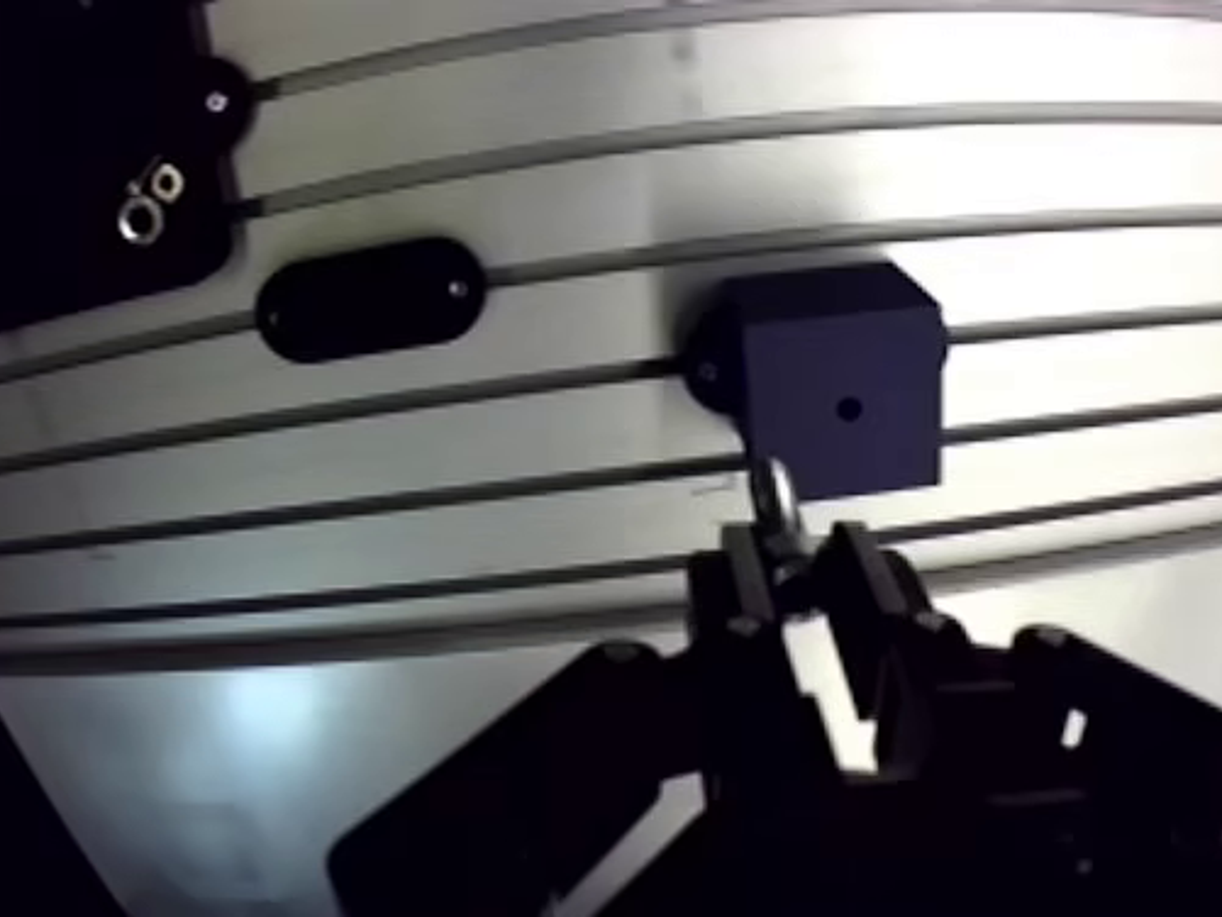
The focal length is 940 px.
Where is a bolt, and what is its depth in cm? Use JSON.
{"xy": [776, 496], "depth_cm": 19.5}
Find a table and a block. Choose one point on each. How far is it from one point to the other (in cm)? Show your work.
Table: at (457, 525), depth ≈ 44.4 cm
Block: at (832, 367), depth ≈ 33.7 cm
Offset across the image ≈ 16.9 cm
Depth offset = 44.4 - 33.7 = 10.7 cm
Total distance = √(offset across the image² + depth offset²) = √(16.9² + 10.7²) = 20.0 cm
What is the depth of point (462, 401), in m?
0.417
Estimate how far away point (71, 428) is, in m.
0.419
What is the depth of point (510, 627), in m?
0.469
